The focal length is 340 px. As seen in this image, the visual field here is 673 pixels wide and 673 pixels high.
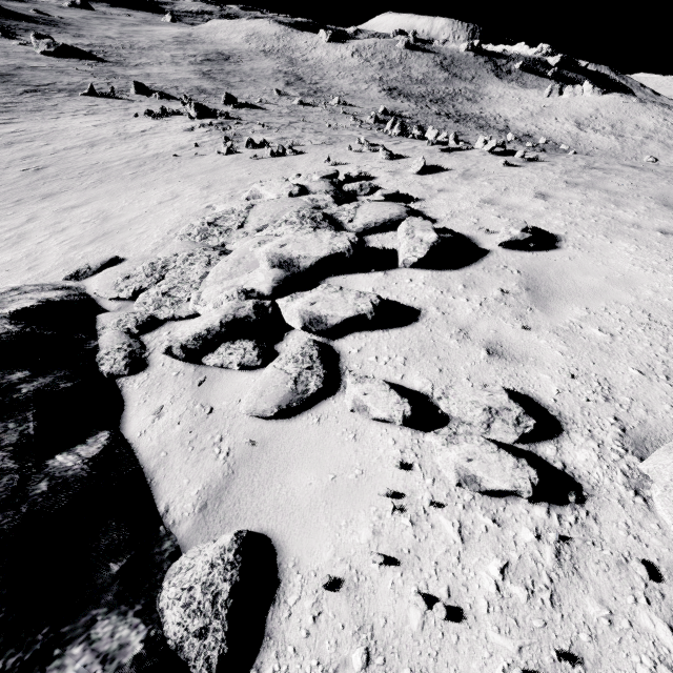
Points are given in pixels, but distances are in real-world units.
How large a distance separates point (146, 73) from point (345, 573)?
235 feet

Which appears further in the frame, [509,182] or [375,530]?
[509,182]

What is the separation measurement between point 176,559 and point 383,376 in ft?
7.26

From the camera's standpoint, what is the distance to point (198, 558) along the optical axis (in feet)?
7.39

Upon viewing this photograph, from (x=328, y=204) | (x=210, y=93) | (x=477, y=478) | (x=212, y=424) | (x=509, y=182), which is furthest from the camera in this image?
(x=210, y=93)

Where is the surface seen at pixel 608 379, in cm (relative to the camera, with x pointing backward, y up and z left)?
(-291, -37, -235)

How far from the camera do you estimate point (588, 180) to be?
738 cm

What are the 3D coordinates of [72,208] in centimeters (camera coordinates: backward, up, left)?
(-1067, 405, 839)

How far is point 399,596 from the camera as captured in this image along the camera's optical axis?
2004 mm

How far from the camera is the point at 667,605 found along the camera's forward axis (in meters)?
1.77

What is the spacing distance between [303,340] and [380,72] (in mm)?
97523

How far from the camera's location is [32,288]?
18.9 ft

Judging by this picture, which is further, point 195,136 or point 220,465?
point 195,136

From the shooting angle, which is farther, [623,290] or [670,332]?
[623,290]

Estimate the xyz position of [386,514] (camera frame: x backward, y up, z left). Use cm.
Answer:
(-237, -125, -35)

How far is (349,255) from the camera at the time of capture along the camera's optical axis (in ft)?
16.1

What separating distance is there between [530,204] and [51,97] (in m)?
46.2

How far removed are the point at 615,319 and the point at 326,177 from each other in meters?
7.24

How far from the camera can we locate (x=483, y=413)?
2602 mm

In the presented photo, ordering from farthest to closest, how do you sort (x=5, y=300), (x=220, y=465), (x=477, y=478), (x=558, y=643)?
(x=5, y=300) > (x=220, y=465) > (x=477, y=478) > (x=558, y=643)

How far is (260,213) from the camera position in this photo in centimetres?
690

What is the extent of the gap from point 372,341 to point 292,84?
71536mm

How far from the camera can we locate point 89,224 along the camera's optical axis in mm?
9406
